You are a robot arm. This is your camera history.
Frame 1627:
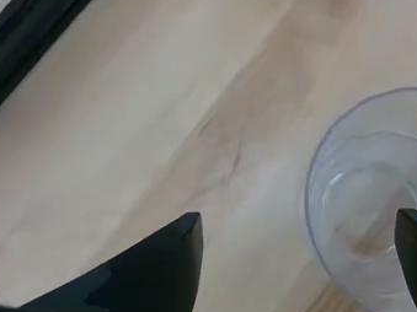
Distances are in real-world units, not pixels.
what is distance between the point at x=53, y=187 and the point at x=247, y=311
0.119 meters

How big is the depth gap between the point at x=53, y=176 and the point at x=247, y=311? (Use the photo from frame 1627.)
0.030 meters

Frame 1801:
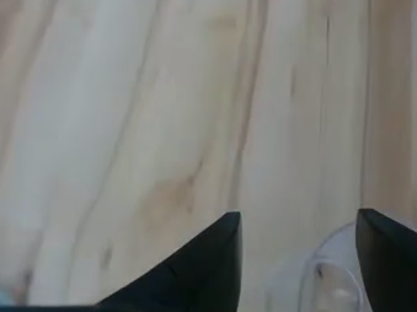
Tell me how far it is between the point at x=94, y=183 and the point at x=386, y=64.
0.189 meters

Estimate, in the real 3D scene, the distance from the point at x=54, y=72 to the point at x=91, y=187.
0.066 meters

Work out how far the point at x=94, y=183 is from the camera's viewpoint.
0.211 meters

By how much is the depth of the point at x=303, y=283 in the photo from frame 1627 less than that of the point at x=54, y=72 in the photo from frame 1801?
0.036 meters

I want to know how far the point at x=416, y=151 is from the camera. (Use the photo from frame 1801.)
0.229 meters

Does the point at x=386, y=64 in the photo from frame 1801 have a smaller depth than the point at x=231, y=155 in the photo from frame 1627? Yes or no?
No

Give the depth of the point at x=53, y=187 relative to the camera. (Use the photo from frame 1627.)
0.221 meters

